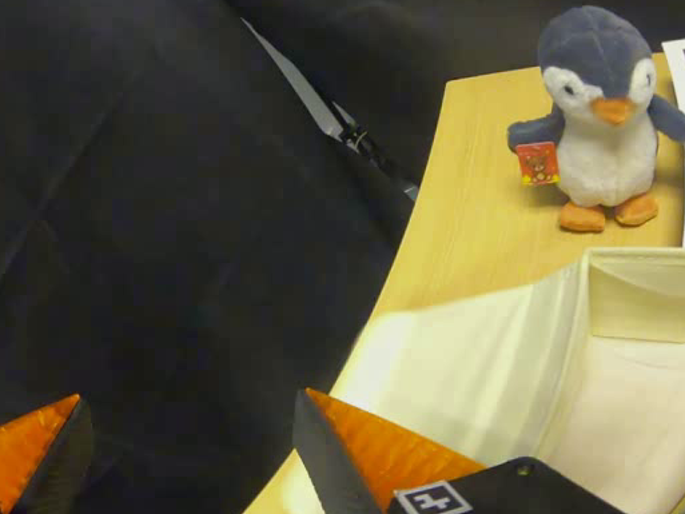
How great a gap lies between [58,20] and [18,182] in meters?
0.32

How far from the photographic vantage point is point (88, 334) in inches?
24.60

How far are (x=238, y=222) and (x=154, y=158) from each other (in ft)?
0.69

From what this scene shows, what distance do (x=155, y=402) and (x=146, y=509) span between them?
1.099 feet

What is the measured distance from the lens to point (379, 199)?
108.6 centimetres

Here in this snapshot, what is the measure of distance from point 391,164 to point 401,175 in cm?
4.6

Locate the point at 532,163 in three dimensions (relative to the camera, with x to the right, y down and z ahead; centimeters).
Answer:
(19.6, -9.7, 40.2)

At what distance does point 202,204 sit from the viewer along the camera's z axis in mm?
745

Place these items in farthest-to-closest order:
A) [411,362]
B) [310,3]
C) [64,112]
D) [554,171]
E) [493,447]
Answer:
[310,3] > [64,112] > [411,362] > [554,171] > [493,447]

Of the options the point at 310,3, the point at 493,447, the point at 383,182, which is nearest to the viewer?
the point at 493,447

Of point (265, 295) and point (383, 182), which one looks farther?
point (383, 182)

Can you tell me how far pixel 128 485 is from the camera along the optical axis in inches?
28.08

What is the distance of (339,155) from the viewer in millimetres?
971

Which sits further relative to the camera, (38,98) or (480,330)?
(38,98)

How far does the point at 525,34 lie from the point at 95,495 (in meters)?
1.22

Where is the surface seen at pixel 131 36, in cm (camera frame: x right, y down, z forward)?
(-32.9, -43.5, 59.2)

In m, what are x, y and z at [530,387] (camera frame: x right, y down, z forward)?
(0.181, 0.133, 0.359)

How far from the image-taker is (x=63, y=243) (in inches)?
22.72

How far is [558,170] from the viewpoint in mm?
388

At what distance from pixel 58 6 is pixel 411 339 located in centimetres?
75.8

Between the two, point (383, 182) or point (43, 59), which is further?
point (383, 182)

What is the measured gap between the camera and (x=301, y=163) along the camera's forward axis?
89.1 cm

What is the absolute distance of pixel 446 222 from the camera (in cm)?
53.6
